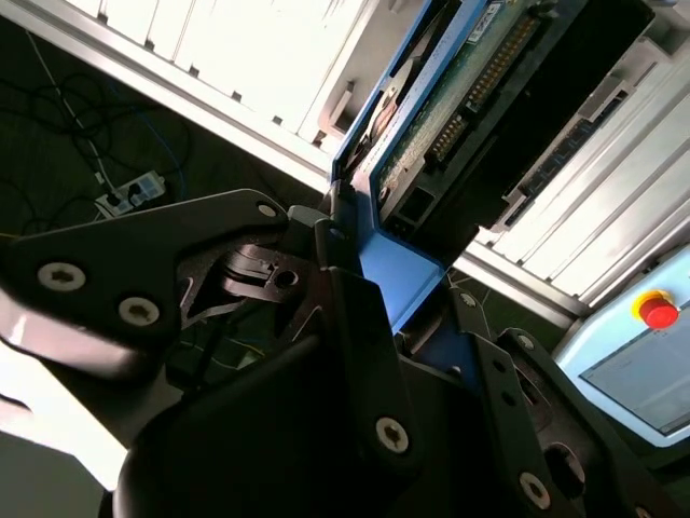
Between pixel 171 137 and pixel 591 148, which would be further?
pixel 171 137

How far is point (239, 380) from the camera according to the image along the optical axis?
6.9 centimetres

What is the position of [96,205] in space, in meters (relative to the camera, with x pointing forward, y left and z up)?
(1.350, 0.788, 0.163)

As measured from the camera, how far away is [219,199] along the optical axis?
0.342 ft

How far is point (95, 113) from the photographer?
3.974 ft

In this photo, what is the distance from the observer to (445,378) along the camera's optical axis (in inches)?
3.71

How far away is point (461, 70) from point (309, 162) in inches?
11.02

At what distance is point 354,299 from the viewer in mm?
89

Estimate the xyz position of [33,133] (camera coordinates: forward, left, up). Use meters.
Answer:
(1.242, 0.911, 0.364)

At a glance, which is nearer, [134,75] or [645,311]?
[134,75]

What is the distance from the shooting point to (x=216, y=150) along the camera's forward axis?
125.4 cm

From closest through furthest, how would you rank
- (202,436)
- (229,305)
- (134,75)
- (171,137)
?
(202,436), (229,305), (134,75), (171,137)

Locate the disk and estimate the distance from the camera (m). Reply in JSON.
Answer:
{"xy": [457, 103], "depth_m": 0.118}

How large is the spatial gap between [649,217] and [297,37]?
1.208 ft

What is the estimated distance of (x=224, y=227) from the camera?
3.79 inches

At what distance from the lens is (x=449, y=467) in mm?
73

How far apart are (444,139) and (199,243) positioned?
72mm

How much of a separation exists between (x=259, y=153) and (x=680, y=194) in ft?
1.299
